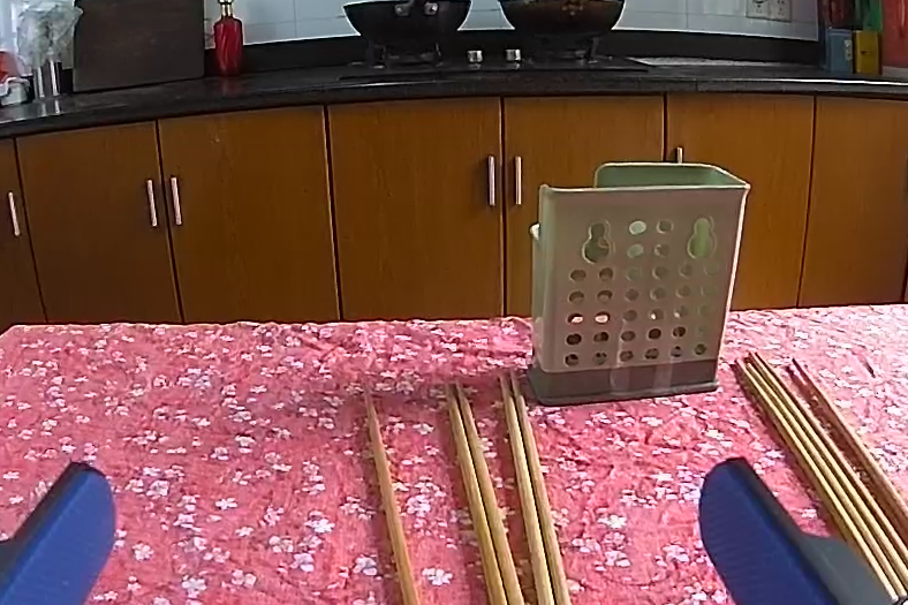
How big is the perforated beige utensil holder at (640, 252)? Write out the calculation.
Actual size ~ 15.2 cm
Edges: (634, 395), (640, 164)
Size in pixels = sqrt((640 - 634)**2 + (395 - 164)**2) = 231 px
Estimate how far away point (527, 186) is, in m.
1.53
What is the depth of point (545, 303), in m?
0.42
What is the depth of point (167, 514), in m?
0.34
